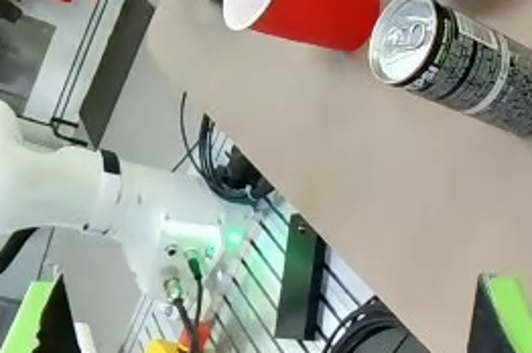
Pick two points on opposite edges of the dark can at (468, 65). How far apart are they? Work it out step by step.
Actual span ≈ 4.9 cm
Edges: (451, 108), (485, 26)
Apparent span = √((485 - 451)² + (108 - 26)²) = 89 px
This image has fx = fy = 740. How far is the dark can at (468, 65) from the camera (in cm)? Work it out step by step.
Depth = focal length · actual span / apparent span = 740 · 4.9 / 89 = 40.7 cm
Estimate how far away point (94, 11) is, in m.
4.402
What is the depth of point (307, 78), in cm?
68.0
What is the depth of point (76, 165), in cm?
93.4
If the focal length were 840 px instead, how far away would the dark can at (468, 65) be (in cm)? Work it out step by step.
Depth = focal length · actual span / apparent span = 840 · 4.9 / 89 = 46.2 cm
